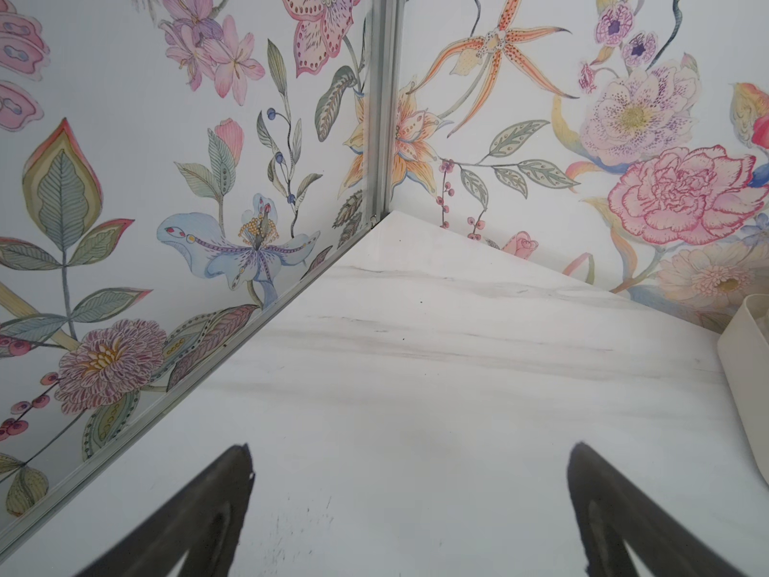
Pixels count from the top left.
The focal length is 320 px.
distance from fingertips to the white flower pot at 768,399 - 44.3cm
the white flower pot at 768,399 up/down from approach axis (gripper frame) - 16.4cm down
